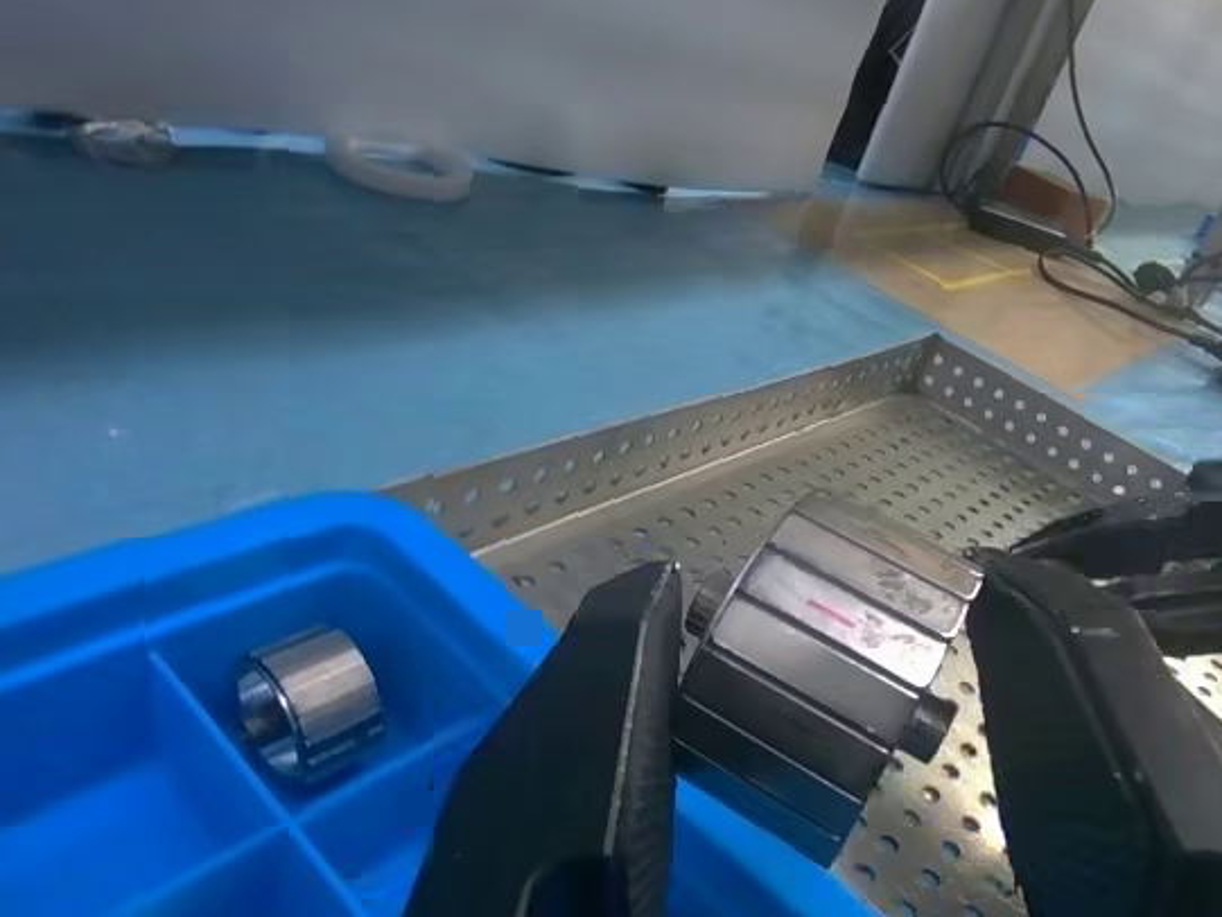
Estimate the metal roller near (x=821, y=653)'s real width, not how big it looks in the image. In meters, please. 0.029 meters
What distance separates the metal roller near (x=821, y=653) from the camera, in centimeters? 8.6 centimeters
